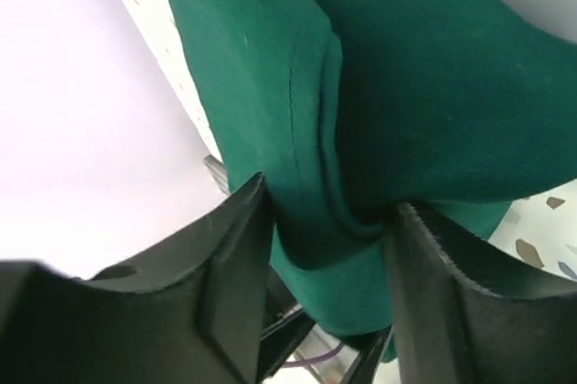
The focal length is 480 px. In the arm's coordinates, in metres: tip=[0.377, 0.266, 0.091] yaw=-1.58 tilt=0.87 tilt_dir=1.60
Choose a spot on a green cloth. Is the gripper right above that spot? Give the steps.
Green cloth: pixel (365, 76)
Going straight down, the gripper lands at: (487, 64)
Gap right in the picture ≈ -0.007 m
Gap up in the picture ≈ 0.026 m, ignoring height (the point only appears below the landing spot because of the viewpoint)
Picture right, in the arm's axes = (cos(yaw), sin(yaw)) = (cos(-1.58), sin(-1.58)) = (-0.009, -1.000)
Picture up, in the arm's axes = (-sin(yaw), cos(yaw)) = (1.000, -0.009)
Move = gap right · picture right + gap up · picture up = -0.007 · (-0.009, -1.000) + 0.026 · (1.000, -0.009) = (0.026, 0.007) m
Goal = tip + move = (0.377, 0.266) + (0.026, 0.007) = (0.403, 0.273) m
Distance to move = √(0.026² + 0.007²) = 0.027 m
Lined up (within 0.02 m)? 0.027 ≥ 0.02, so no
